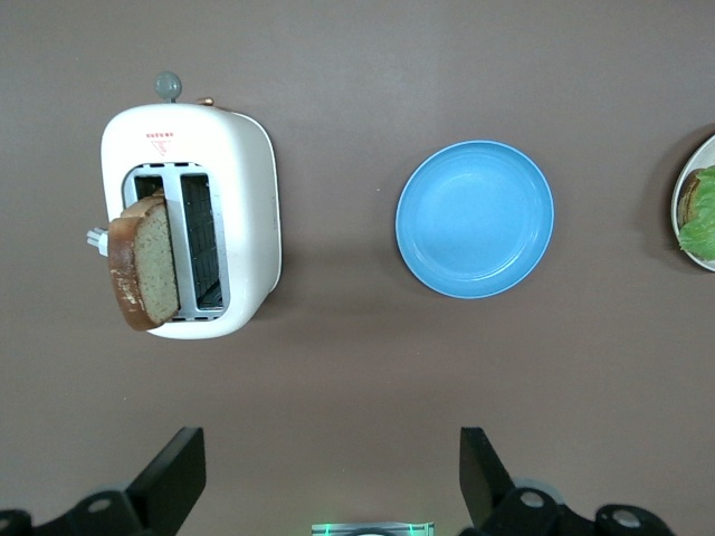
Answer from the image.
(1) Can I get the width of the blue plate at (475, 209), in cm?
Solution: 19.6 cm
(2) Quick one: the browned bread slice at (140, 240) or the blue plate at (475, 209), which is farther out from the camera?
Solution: the blue plate
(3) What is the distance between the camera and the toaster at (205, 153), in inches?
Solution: 15.0 in
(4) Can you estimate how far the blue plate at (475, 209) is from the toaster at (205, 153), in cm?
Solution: 33.3 cm
